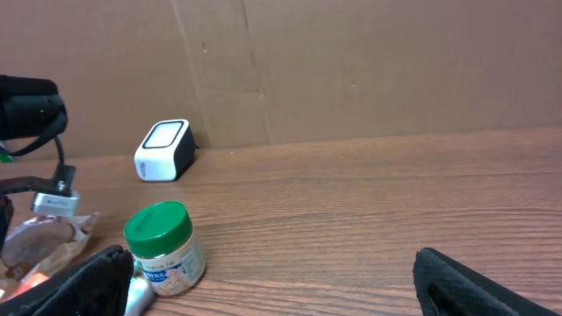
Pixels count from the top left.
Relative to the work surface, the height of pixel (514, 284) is 0 cm.
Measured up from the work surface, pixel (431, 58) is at 15 cm.
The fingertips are 18 cm off the work surface.
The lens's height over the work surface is 26 cm.
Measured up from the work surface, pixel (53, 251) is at 3 cm.
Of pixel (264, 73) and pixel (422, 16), pixel (264, 73) is lower.
